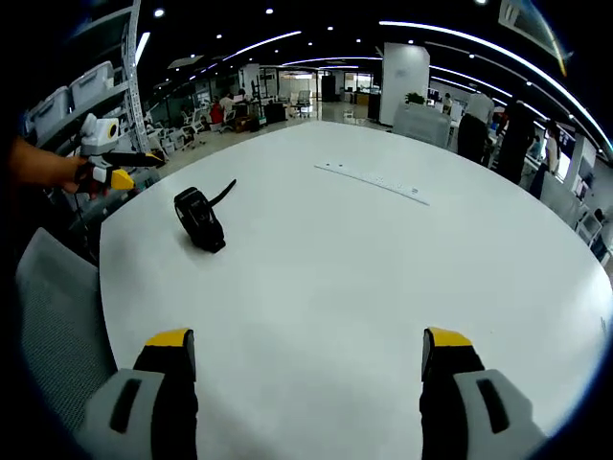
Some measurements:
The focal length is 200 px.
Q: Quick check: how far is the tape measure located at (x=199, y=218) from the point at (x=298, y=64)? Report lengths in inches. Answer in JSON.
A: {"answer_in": 262.9}
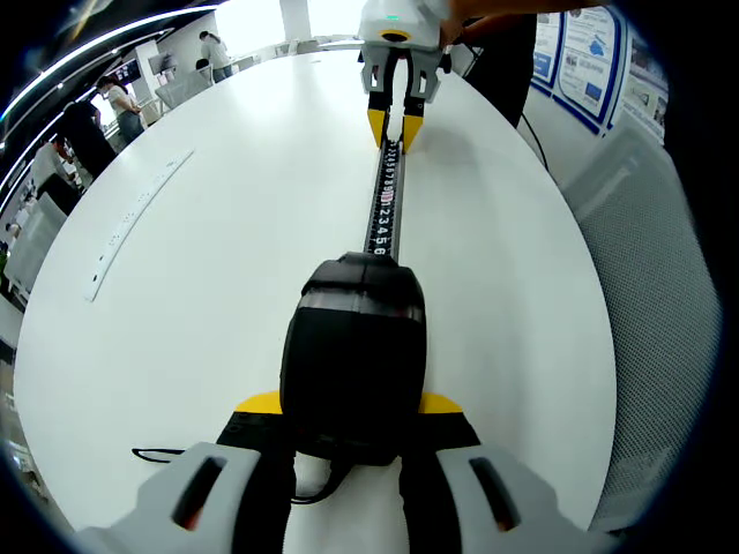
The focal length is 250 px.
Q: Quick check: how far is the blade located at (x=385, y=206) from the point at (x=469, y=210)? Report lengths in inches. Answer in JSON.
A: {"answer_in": 3.2}
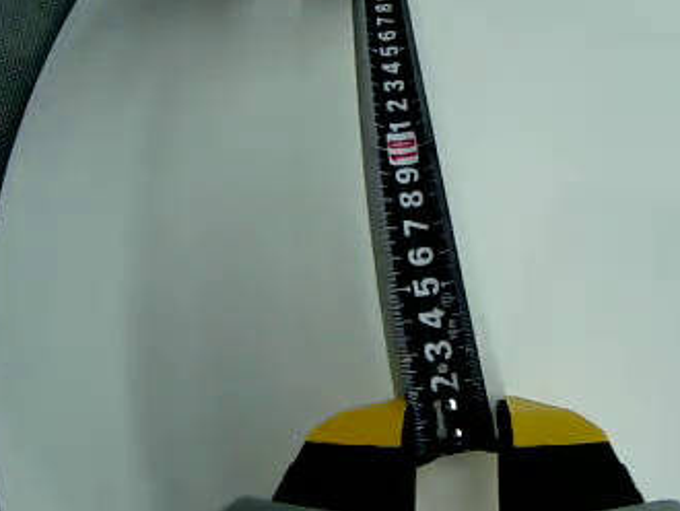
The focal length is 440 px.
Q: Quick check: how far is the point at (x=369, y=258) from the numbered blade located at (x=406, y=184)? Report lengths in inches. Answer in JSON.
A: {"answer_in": 1.2}
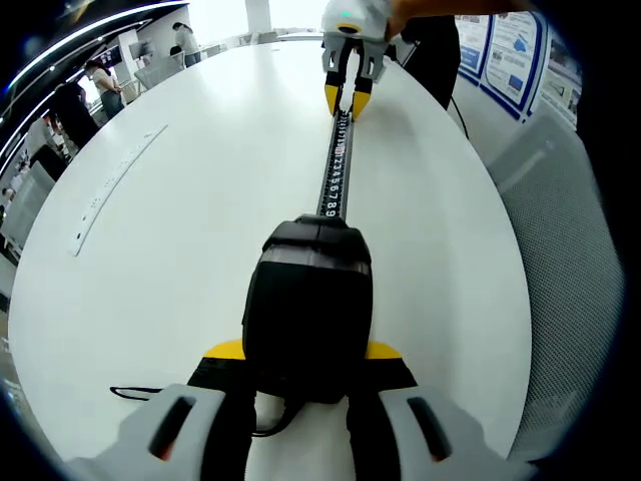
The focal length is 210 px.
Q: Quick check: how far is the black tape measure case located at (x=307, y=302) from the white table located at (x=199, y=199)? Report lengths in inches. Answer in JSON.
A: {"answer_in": 6.8}
